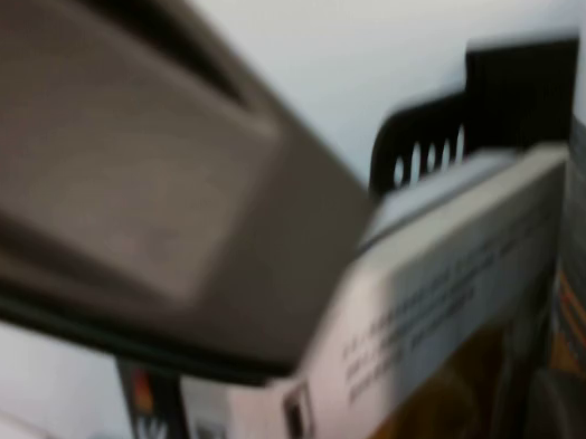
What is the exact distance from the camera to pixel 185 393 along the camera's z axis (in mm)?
117

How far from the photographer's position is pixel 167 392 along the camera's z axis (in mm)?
120

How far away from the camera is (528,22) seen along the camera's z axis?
33.7cm

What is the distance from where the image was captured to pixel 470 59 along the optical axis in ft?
1.159

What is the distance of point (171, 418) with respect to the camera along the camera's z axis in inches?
4.77

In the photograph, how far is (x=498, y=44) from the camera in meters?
0.345

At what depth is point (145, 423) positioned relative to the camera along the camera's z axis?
0.127 m

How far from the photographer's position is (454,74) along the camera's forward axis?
36.7 centimetres
